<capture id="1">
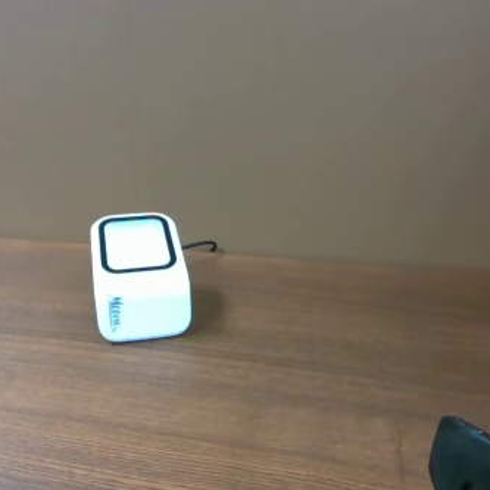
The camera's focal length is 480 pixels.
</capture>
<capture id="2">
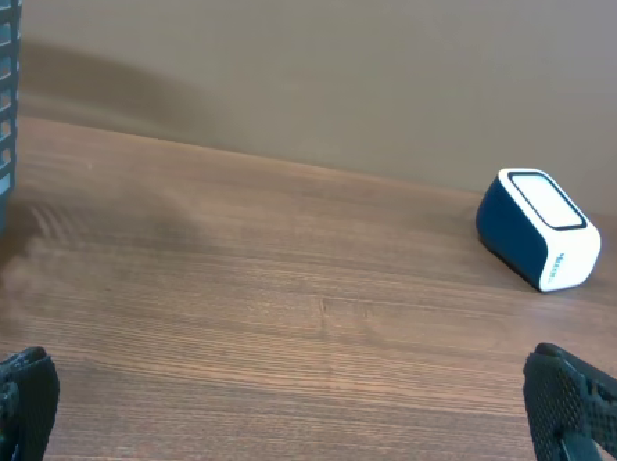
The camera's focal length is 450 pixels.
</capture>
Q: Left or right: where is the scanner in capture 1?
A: Left
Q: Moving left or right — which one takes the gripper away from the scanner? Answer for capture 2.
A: Left
